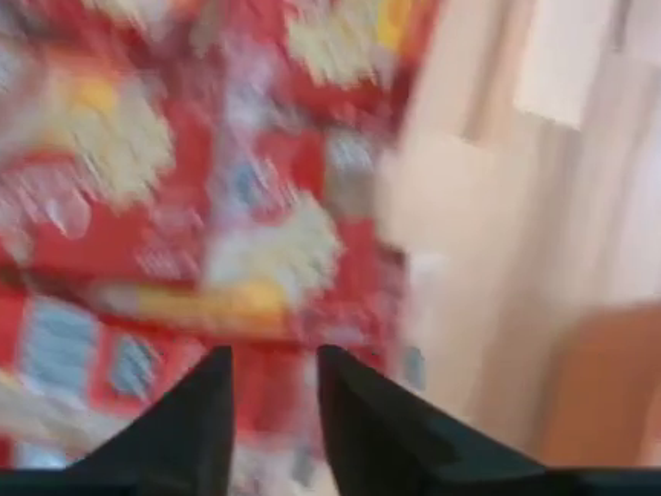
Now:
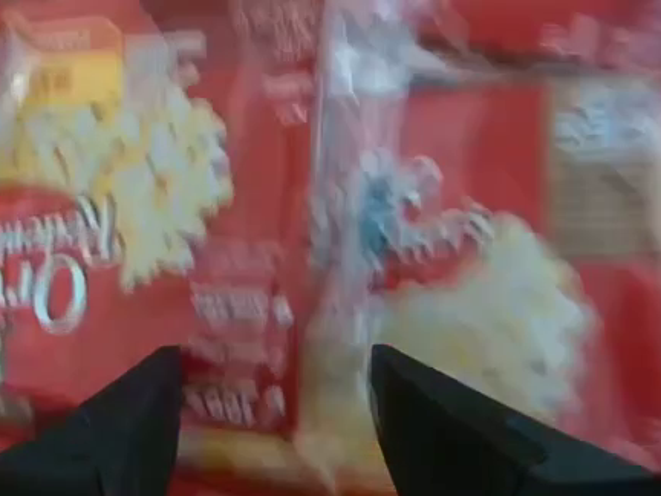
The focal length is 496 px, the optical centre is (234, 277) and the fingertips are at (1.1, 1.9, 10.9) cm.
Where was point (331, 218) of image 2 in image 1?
[224, 183]
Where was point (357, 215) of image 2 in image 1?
[236, 182]
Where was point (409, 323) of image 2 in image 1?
[257, 240]
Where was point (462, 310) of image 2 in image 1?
[283, 236]
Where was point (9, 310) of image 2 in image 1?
[40, 223]
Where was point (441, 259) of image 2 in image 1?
[274, 211]
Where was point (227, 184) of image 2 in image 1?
[172, 160]
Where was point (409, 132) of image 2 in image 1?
[263, 146]
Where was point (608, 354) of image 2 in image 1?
[348, 264]
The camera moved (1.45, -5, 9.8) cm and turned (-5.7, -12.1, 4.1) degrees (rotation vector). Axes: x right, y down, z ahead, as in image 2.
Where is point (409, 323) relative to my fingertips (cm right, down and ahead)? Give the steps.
Same point in image 1: (257, 240)
Lens distortion: small
With the camera's turn undone = (257, 240) rotated by (5.7, 12.1, -4.1) degrees = (361, 182)
Disparity in y = 182 − 323 = -141 px
Pixels from centre = 182 − 277 = -95 px
Depth = (focal length × move down − pixels from centre × move ahead) / disparity = (496 × (-5) − (-95) × 9.8) / (-141) = (-2480 − (-931)) / (-141) = -1549 / (-141) = 11.0 cm
Right of the camera = (x − centre x) × depth / focal length = (409 − 234) × 11.0 / 496 = 3.9 cm
Down from the camera = (y − centre y) × depth / focal length = (323 − 277) × 11.0 / 496 = 1.0 cm
Offset = (right, down, depth) − fingertips = (3.9, 1.0, 11.0) − (1.1, 1.9, 10.9) = (2.8, -0.9, 0.1) cm
Between the fingers? maybe
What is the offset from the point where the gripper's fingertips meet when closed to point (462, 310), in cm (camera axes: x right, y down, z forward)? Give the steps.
Same point in image 1: (283, 236)
Lens distortion: small
With the camera's turn undone = (283, 236) rotated by (5.7, 12.1, -4.1) degrees = (389, 175)
Disparity in y = 175 − 310 = -135 px
Pixels from centre = 175 − 277 = -102 px
Depth = (focal length × move down − pixels from centre × move ahead) / disparity = (496 × (-5) − (-102) × 9.8) / (-135) = (-2480 − (-999.6)) / (-135) = -1480.4 / (-135) = 11.0 cm
Right of the camera = (x − centre x) × depth / focal length = (462 − 234) × 11.0 / 496 = 5.1 cm
Down from the camera = (y − centre y) × depth / focal length = (310 − 277) × 11.0 / 496 = 0.7 cm
Offset = (right, down, depth) − fingertips = (5.1, 0.7, 11.0) − (1.1, 1.9, 10.9) = (4.0, -1.2, 0.1) cm
Between the fingers? maybe
